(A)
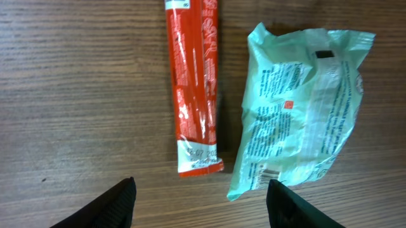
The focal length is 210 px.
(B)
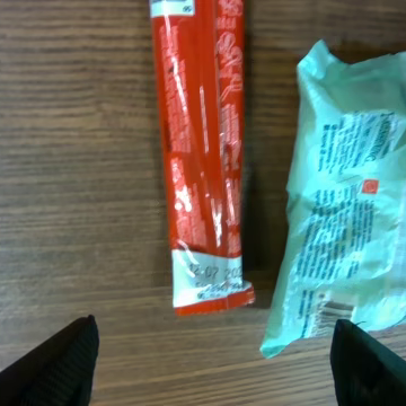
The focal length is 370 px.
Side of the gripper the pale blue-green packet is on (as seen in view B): right
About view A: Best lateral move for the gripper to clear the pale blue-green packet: left.
